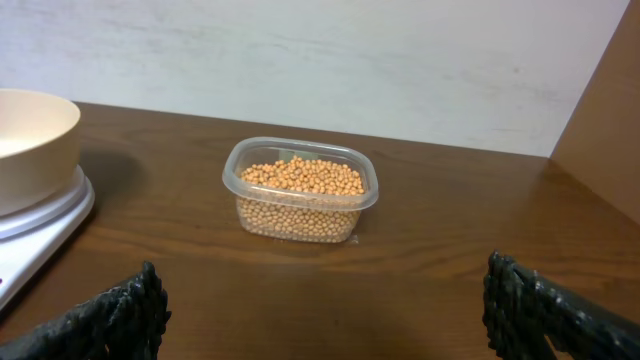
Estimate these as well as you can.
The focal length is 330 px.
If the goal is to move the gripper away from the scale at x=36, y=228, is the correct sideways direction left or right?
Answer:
right
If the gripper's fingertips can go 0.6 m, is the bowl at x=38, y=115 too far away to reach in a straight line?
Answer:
No
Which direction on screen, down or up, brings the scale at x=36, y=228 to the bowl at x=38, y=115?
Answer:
up
